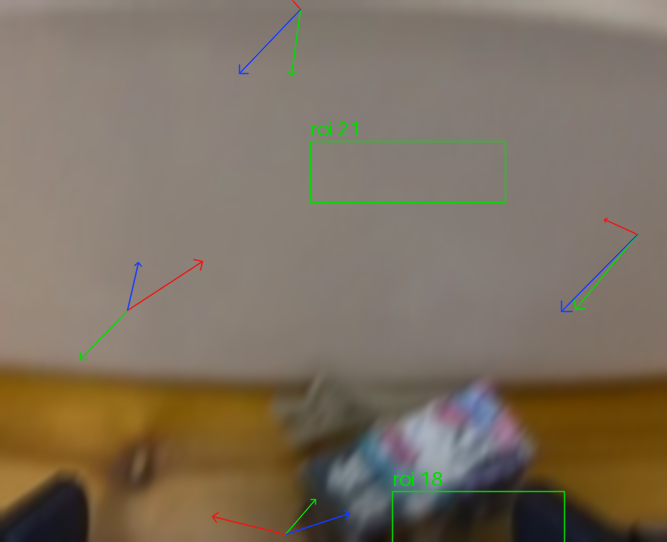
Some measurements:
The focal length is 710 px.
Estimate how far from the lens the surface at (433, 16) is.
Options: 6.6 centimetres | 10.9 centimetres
10.9 centimetres

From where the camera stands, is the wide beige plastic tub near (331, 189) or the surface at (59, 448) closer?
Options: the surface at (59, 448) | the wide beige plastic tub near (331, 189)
the wide beige plastic tub near (331, 189)

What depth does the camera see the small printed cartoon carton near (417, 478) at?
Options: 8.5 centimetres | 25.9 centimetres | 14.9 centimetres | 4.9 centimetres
14.9 centimetres

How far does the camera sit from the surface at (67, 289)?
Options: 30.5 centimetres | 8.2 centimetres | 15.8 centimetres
15.8 centimetres

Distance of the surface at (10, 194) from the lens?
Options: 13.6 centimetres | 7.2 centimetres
13.6 centimetres

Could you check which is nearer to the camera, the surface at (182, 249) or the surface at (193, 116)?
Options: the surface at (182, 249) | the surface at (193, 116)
the surface at (193, 116)

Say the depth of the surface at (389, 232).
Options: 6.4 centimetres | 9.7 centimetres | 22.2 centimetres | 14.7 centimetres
14.7 centimetres

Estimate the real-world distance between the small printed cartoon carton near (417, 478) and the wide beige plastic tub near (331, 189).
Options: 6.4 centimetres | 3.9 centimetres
6.4 centimetres

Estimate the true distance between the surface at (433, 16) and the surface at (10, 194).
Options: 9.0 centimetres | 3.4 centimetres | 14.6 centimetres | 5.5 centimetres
9.0 centimetres

